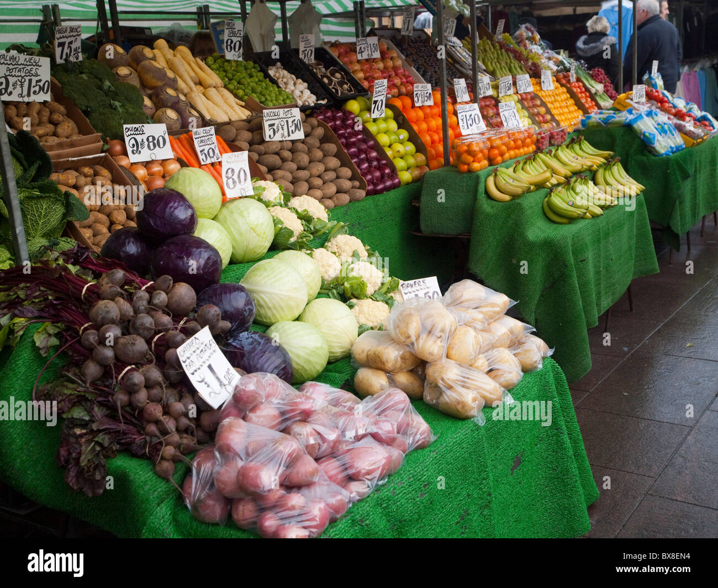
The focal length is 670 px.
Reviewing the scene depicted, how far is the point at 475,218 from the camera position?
13.5ft

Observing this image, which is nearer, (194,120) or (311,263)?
(311,263)

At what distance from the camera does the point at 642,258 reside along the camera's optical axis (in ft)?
16.1

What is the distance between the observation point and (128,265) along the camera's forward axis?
7.80 ft

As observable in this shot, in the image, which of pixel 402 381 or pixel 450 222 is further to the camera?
pixel 450 222

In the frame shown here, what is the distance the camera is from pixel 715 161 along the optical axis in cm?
649

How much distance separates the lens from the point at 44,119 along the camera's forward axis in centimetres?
349

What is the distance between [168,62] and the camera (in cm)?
456

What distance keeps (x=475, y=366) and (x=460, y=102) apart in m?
3.96

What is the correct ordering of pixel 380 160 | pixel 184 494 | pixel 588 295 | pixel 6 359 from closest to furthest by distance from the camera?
1. pixel 184 494
2. pixel 6 359
3. pixel 588 295
4. pixel 380 160

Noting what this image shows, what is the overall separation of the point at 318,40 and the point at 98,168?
3063 millimetres

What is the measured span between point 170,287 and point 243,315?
273mm

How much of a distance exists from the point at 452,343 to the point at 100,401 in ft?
3.49

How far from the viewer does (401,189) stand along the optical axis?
468cm

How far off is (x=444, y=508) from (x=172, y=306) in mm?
949

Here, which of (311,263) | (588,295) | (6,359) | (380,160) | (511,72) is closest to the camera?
(6,359)

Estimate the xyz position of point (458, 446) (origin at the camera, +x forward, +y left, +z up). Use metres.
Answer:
(1.92, -0.28, -0.44)

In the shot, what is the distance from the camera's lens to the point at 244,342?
6.79 ft

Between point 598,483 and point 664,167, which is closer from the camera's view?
point 598,483

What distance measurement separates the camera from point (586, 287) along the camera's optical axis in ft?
12.8

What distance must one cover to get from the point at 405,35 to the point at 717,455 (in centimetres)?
453

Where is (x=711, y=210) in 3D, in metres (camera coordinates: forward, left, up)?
(6.63, -3.50, 0.83)

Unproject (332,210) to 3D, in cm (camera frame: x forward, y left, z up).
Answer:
(406, 16, 51)
